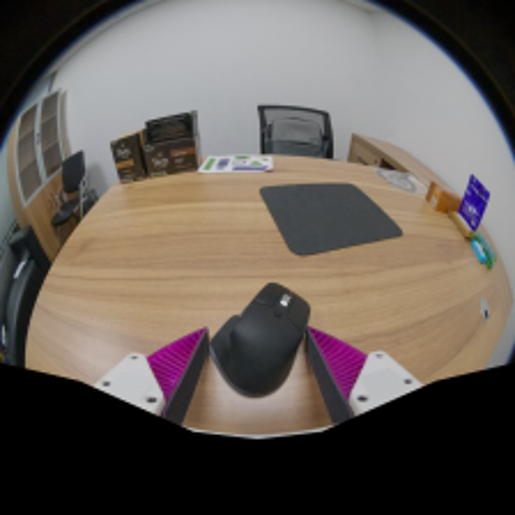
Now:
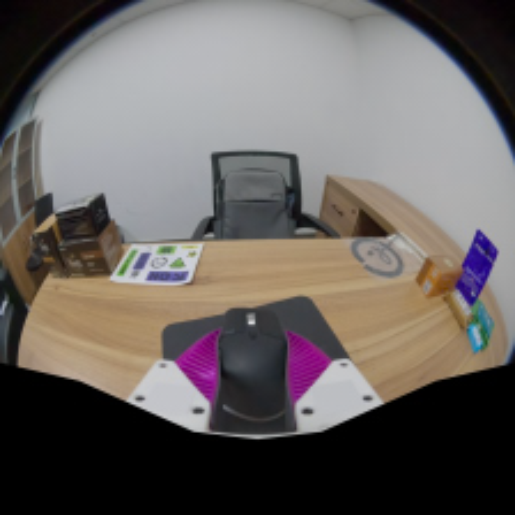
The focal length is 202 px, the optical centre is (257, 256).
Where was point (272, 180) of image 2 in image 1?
[311, 128]
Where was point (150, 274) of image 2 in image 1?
[235, 168]
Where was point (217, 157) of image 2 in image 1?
[262, 109]
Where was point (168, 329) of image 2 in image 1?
[264, 189]
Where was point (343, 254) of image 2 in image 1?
[372, 173]
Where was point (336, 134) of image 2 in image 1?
[360, 101]
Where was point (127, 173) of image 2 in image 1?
hidden
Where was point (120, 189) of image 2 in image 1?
hidden
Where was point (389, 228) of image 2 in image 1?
[405, 172]
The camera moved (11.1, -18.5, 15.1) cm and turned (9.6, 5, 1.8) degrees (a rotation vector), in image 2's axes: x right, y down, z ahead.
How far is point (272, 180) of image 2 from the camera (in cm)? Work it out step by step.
In image 1: (311, 128)
Lens distortion: too large to triangulate
Depth ≈ 81.8 cm
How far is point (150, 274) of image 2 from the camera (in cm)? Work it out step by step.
In image 1: (235, 168)
Lens distortion: too large to triangulate
Depth ≈ 37.2 cm
